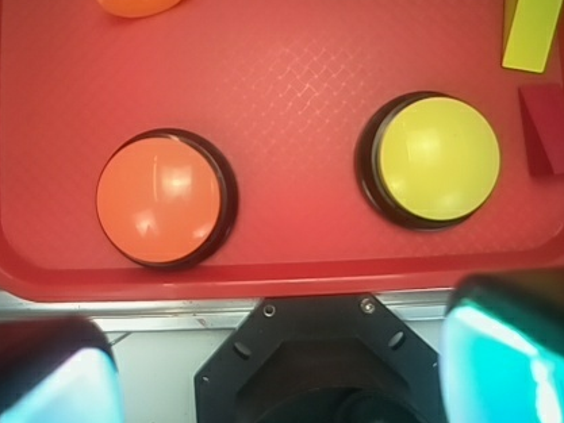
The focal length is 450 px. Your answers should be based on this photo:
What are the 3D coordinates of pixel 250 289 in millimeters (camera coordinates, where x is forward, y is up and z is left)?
(271, -47, 19)

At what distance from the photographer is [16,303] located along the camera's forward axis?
28.5 centimetres

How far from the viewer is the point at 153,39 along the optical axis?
0.283 m

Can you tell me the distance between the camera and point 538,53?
0.282m

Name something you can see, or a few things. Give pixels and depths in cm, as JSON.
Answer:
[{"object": "yellow-domed button", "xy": [433, 160], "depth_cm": 24.8}, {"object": "yellow wedge", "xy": [534, 18], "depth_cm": 27.5}, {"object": "dark red block", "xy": [555, 131], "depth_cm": 27.8}, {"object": "orange button", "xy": [160, 199], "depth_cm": 24.7}, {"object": "red tray", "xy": [283, 54], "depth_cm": 28.4}]

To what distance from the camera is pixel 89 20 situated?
28.2 cm

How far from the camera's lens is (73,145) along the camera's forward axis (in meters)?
0.282

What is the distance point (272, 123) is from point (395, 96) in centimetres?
8.2

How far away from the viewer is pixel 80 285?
27.3 cm

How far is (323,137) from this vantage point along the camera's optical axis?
0.285m

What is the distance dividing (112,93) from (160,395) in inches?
7.64

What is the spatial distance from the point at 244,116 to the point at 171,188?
0.071m

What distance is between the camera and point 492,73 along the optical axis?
0.943 feet

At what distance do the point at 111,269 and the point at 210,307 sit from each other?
0.067 meters

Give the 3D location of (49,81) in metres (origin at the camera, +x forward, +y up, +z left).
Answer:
(0.281, 0.084, 0.151)
